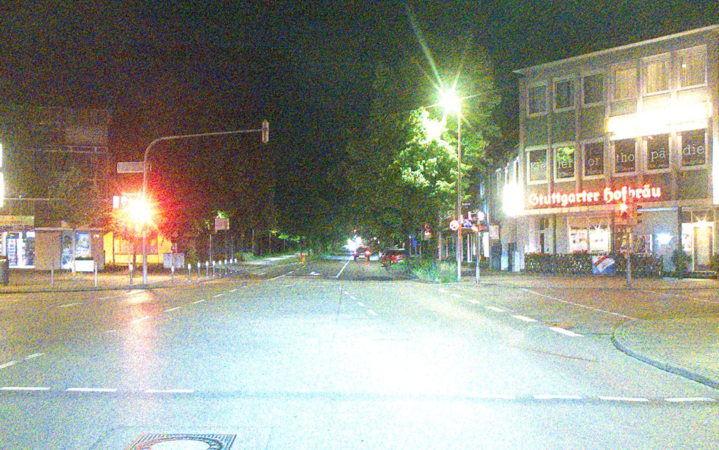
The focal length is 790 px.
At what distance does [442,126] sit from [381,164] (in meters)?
3.84

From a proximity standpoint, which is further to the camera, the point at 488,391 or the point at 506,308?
the point at 506,308

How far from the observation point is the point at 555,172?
39.8 metres

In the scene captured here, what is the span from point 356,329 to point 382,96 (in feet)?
90.4

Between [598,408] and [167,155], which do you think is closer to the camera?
[598,408]

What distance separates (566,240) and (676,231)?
6.05m

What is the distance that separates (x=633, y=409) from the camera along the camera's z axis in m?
7.75

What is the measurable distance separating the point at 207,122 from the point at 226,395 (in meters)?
52.3

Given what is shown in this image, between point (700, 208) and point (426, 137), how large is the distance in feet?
42.5

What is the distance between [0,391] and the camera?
8.17m

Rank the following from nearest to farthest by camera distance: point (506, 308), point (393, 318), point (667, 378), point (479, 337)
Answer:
point (667, 378) < point (479, 337) < point (393, 318) < point (506, 308)

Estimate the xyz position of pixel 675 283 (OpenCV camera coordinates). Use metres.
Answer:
(12.37, 2.20, 31.15)

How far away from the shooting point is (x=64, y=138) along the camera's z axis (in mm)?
51698

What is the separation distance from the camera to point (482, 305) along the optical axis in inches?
872

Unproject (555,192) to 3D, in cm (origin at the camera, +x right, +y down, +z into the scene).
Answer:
(978, -156, 3962)

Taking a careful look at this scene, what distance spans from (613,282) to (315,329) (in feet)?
66.9

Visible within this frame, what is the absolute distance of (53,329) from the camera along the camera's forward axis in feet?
48.7

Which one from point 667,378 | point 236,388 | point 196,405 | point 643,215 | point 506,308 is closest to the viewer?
point 196,405

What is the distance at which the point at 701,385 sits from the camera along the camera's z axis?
9171 millimetres

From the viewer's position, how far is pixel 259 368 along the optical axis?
9786 mm

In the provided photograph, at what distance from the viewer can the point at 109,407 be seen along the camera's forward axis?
7.42m

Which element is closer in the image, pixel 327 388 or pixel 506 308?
pixel 327 388

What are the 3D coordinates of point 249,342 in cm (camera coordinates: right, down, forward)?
(-176, 180, 1268)
